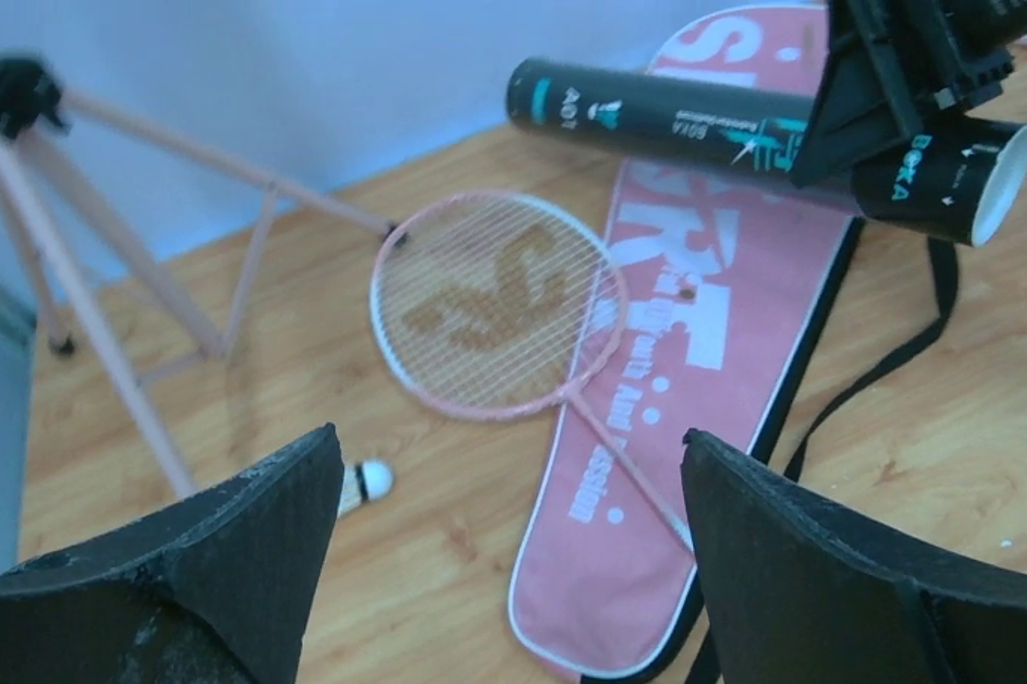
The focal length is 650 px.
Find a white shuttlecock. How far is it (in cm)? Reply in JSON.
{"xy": [367, 475], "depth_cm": 45.0}
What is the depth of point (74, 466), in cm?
53.1
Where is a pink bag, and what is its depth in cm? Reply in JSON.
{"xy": [705, 367], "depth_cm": 45.8}
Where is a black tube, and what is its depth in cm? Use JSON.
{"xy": [936, 187], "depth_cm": 33.9}
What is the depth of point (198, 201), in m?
0.65
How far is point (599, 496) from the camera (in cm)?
42.0
